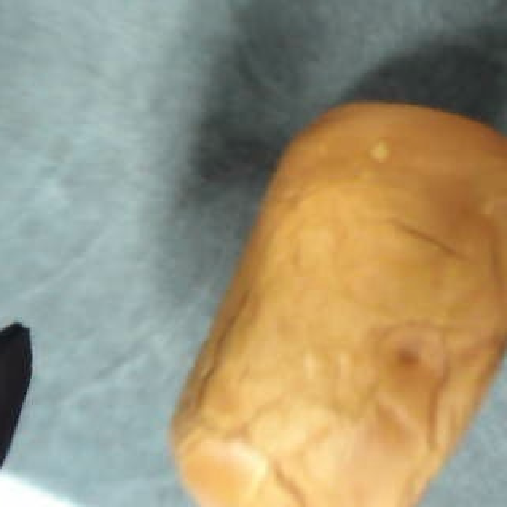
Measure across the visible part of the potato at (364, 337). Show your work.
Physical span ≈ 4.3 cm
Edges: (236, 271), (481, 399)
Span in the image = √((481 - 236)² + (399 - 271)²) = 276 px
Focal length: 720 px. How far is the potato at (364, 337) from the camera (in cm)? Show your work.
Depth = focal length × physical span / span in the image = 720 × 4.3 / 276 = 11.2 cm
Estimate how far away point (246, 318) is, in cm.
11.5
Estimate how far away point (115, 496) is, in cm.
18.2
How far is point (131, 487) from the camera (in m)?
0.18
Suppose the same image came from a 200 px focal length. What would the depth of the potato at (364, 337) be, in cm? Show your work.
Depth = focal length × physical span / span in the image = 200 × 4.3 / 276 = 3.1 cm
